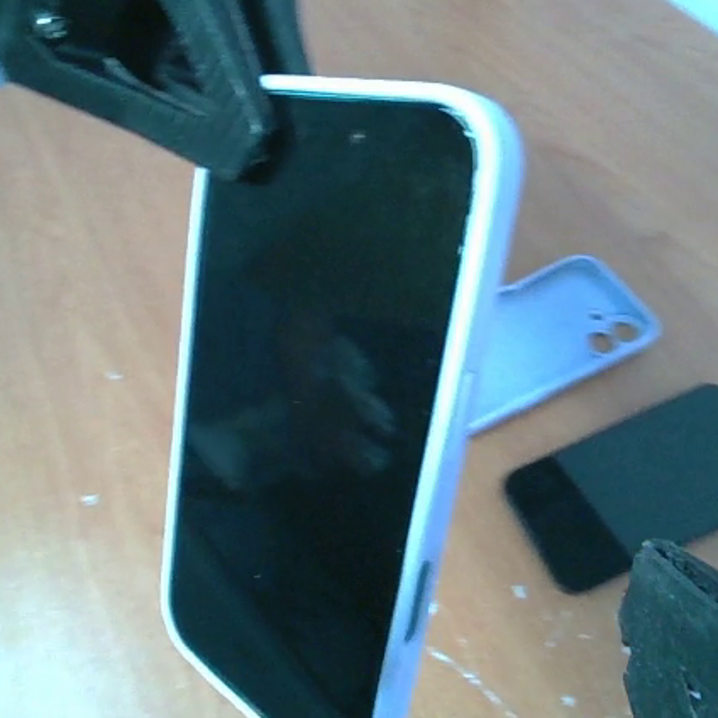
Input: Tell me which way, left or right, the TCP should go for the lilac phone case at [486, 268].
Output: The lilac phone case at [486, 268]? right.
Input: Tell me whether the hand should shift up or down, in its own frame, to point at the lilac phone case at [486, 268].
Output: Go up.
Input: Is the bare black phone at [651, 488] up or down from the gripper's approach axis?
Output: Shift down.
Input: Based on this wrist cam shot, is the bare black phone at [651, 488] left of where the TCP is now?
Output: Nope.
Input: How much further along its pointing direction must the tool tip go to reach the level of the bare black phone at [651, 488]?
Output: 20.8 cm more.
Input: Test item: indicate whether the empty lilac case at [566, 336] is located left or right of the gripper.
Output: Easy: right.
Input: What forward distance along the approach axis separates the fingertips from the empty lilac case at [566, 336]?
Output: Still 29.9 cm.
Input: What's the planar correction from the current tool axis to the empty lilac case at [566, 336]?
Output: Move the gripper 16.0 cm to the right and 12.1 cm down.
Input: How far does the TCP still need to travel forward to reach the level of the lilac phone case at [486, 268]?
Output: Roughly 3.6 cm ahead of the tips.
